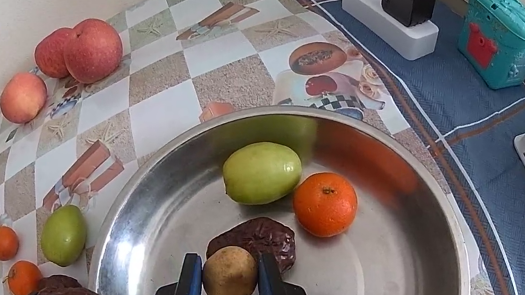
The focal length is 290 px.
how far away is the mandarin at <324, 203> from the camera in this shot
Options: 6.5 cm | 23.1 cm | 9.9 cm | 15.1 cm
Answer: 15.1 cm
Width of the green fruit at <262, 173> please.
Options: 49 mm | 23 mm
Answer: 49 mm
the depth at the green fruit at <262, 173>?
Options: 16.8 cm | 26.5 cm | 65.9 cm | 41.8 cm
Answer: 16.8 cm
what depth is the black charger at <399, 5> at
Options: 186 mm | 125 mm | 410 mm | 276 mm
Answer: 186 mm
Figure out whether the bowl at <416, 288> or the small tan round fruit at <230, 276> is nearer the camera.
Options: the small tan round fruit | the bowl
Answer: the small tan round fruit
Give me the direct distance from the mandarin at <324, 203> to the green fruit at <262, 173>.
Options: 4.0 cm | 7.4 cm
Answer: 4.0 cm
